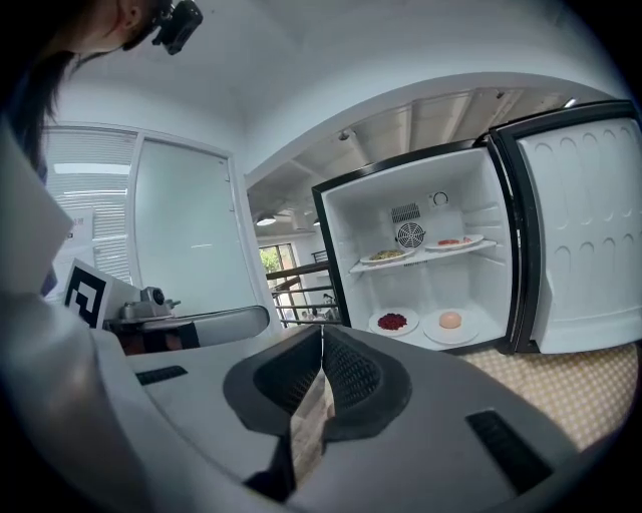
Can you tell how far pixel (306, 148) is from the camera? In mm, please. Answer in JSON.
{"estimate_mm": 1385}
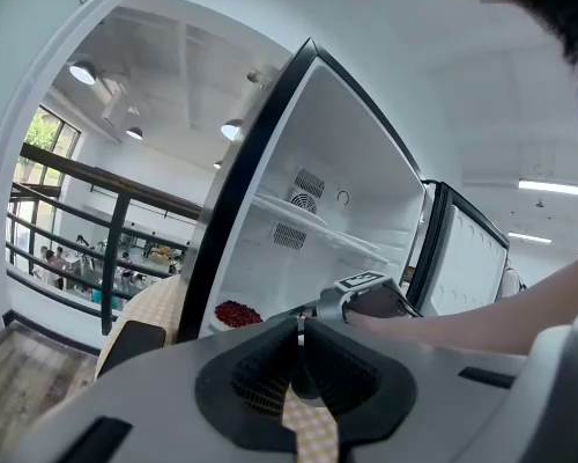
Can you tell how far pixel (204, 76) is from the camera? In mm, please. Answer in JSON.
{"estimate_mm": 2625}
